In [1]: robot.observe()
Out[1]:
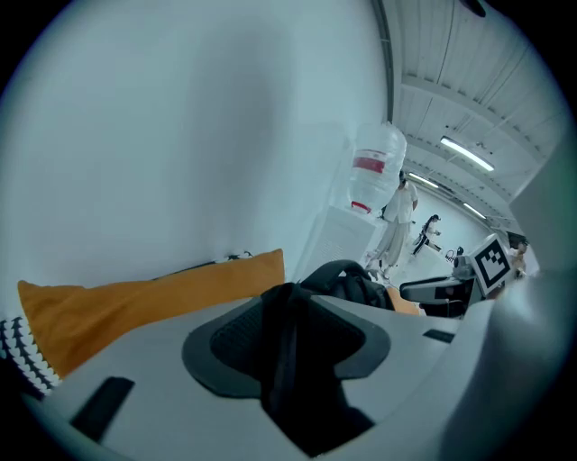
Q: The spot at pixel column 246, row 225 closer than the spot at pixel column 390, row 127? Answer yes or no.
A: yes
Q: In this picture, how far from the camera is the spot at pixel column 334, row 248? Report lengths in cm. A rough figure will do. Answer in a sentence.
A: The spot at pixel column 334, row 248 lies at roughly 72 centimeters from the camera.
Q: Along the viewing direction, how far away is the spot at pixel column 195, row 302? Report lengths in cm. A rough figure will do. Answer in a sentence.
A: The camera is separated from the spot at pixel column 195, row 302 by 18 centimeters.
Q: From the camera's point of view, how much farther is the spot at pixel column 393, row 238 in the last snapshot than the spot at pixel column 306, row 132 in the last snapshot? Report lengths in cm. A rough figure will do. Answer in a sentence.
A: How much farther the spot at pixel column 393, row 238 in the last snapshot is than the spot at pixel column 306, row 132 in the last snapshot from the camera: 133 centimeters.
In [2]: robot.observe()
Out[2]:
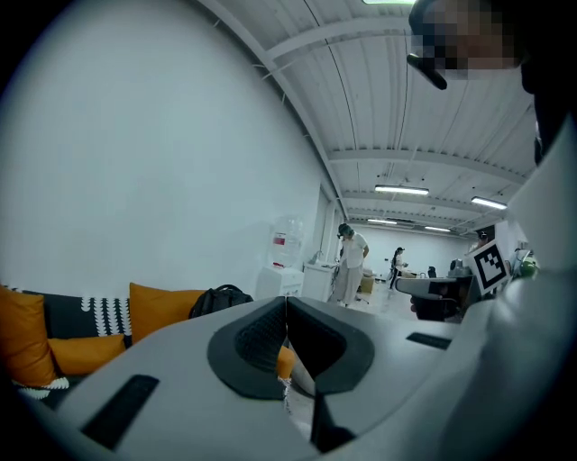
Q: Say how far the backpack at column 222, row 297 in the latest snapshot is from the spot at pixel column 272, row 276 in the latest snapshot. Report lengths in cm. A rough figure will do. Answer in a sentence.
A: The backpack at column 222, row 297 in the latest snapshot and the spot at pixel column 272, row 276 in the latest snapshot are 58 centimeters apart.
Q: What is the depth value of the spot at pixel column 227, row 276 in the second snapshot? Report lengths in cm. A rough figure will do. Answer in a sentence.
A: The spot at pixel column 227, row 276 in the second snapshot lies at roughly 99 centimeters from the camera.
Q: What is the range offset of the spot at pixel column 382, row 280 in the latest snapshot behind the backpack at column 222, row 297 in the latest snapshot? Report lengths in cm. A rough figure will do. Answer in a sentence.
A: Measured from the camera, the spot at pixel column 382, row 280 in the latest snapshot sits behind the backpack at column 222, row 297 in the latest snapshot by 377 centimeters.
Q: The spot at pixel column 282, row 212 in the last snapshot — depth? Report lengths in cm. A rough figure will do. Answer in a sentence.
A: The photo places the spot at pixel column 282, row 212 in the last snapshot at a depth of 156 centimeters.
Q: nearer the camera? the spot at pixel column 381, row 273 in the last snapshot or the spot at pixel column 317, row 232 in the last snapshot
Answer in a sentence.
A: The nearer to the camera, of the spot at pixel column 381, row 273 in the last snapshot and the spot at pixel column 317, row 232 in the last snapshot, is the spot at pixel column 317, row 232 in the last snapshot.
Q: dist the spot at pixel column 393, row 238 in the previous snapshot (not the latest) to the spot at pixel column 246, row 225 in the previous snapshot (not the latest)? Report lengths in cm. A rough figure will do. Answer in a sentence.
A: The actual distance between the spot at pixel column 393, row 238 in the previous snapshot (not the latest) and the spot at pixel column 246, row 225 in the previous snapshot (not the latest) is close to 221 centimeters.
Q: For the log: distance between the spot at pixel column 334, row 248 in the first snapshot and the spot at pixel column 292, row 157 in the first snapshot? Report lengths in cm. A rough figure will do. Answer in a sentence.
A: As the crow flies, the spot at pixel column 334, row 248 in the first snapshot to the spot at pixel column 292, row 157 in the first snapshot is 51 centimeters.
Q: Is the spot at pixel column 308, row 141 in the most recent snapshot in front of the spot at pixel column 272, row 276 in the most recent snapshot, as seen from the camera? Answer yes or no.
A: no
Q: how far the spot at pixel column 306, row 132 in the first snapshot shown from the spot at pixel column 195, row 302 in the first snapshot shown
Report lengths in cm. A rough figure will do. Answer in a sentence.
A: The straight-line distance between the spot at pixel column 306, row 132 in the first snapshot shown and the spot at pixel column 195, row 302 in the first snapshot shown is 57 centimeters.
